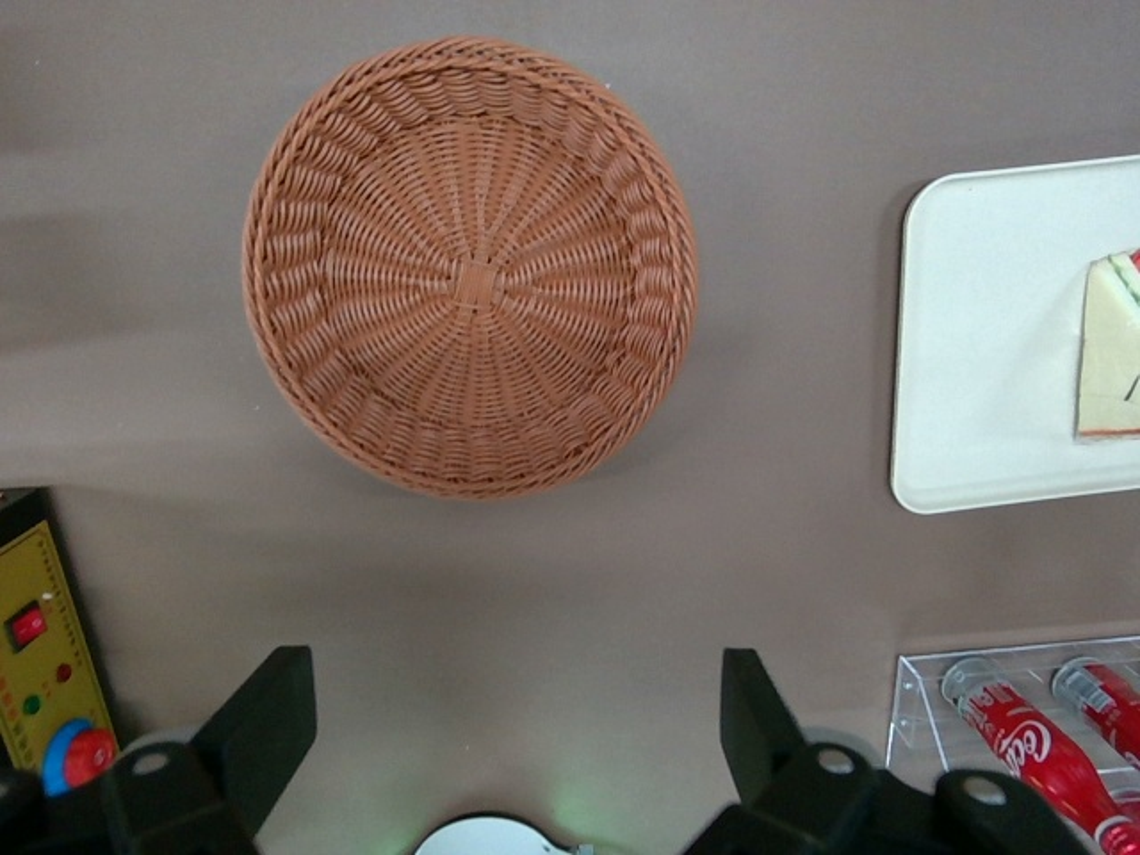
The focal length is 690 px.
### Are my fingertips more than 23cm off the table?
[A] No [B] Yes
[B] Yes

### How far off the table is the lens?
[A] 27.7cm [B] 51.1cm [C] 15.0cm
[B] 51.1cm

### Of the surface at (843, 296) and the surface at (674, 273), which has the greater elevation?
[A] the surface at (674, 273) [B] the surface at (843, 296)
[A] the surface at (674, 273)

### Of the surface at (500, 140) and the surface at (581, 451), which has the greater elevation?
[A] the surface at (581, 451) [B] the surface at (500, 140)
[A] the surface at (581, 451)

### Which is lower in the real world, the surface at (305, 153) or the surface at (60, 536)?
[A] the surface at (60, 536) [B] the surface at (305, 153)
[A] the surface at (60, 536)

